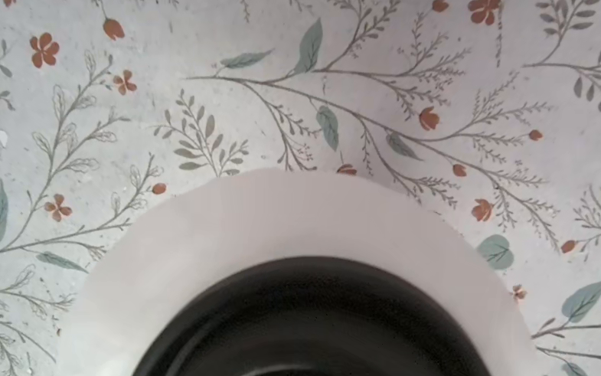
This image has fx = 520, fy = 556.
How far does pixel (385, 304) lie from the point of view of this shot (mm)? That's 108 mm.
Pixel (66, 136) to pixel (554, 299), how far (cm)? About 29.0 cm apart.
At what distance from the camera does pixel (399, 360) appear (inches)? Close to 4.0 in.
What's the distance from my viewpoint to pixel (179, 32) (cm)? About 28.9 cm from the camera.
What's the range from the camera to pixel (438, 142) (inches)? It's 11.1 in away.
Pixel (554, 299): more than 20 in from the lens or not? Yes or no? No
